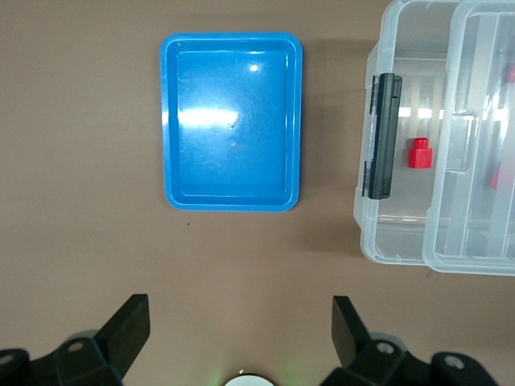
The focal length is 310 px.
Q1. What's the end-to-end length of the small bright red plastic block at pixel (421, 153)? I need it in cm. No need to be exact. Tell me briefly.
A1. About 6 centimeters.

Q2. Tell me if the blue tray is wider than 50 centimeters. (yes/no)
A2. no

